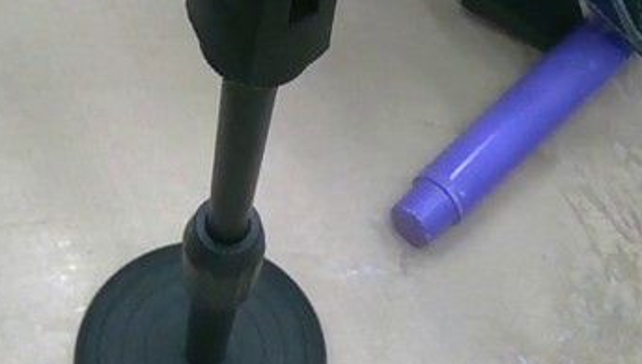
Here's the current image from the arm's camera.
farther target (the surface at (79, 60), the surface at (282, 316))	The surface at (79, 60).
camera-to-surface at (237, 336) distance	350 mm.
farther from lens, the surface at (174, 4) or the surface at (6, 191)	The surface at (174, 4).
more distant of the surface at (245, 348) / the surface at (118, 120)	The surface at (118, 120).
measured distance the surface at (79, 60) to the surface at (174, 4)	62 mm.
